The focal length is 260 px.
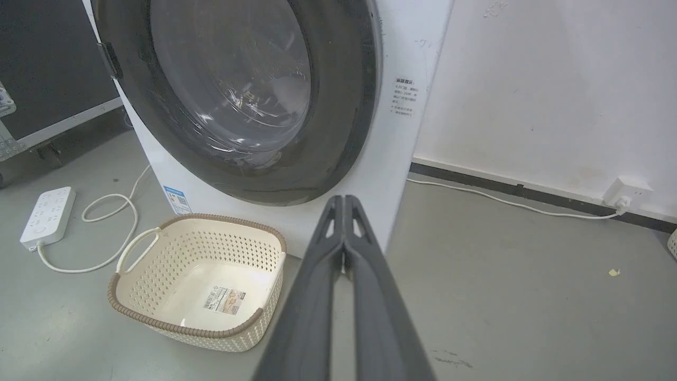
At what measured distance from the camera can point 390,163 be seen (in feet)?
1.303

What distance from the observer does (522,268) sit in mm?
694

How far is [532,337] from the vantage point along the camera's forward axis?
55.4cm

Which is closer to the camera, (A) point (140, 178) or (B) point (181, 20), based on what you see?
(B) point (181, 20)

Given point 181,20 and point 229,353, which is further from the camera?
point 229,353

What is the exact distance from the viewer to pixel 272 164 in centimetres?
42.4

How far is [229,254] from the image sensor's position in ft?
2.110

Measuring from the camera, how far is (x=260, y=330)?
47.9cm

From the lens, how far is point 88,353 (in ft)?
1.613

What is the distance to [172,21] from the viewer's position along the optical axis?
405 mm

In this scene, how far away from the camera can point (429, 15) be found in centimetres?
27.3

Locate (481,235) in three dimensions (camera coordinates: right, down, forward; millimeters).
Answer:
(441, 145, 781)

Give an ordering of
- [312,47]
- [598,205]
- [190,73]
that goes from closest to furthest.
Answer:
[312,47] → [190,73] → [598,205]

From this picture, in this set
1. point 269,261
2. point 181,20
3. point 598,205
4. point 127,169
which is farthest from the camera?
point 127,169

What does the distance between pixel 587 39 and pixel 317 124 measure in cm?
76.0

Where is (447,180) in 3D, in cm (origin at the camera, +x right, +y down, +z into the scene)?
(41.6, -3.1, 96.8)

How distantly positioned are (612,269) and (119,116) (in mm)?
1969

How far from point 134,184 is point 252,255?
24.34 inches

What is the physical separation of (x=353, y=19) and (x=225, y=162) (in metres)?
0.334

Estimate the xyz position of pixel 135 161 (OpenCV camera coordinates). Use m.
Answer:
(-0.812, -0.107, 1.017)

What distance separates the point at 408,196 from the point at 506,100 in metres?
0.415

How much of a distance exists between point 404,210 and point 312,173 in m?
0.538

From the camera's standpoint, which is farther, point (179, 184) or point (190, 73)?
point (179, 184)
